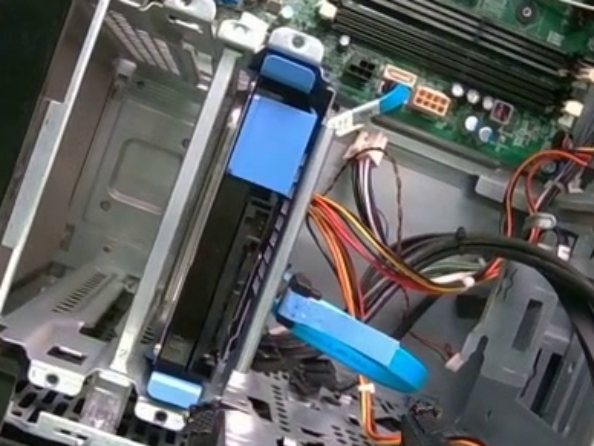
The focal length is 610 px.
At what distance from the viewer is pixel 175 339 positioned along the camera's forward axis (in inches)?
7.72

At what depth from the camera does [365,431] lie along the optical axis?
0.936 ft

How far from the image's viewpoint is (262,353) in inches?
11.75

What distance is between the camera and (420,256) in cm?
30.4

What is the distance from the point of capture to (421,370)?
0.192 metres

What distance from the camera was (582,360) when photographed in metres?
0.354

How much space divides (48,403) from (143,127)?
0.188 meters

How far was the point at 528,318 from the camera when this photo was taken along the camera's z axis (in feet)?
1.023

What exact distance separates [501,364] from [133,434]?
19.8 cm

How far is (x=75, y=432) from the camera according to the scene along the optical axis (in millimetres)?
179

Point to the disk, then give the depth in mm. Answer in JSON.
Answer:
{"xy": [230, 279], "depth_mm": 196}

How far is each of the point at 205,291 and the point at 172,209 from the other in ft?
0.095

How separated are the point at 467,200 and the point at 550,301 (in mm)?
76

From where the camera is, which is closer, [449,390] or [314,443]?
[314,443]

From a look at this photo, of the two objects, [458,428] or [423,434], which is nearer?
[423,434]

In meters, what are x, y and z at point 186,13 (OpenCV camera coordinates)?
(-0.034, -0.064, 0.182)

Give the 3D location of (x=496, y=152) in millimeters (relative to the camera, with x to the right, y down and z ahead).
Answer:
(113, -40, 347)

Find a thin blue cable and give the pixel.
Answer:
(351,344)
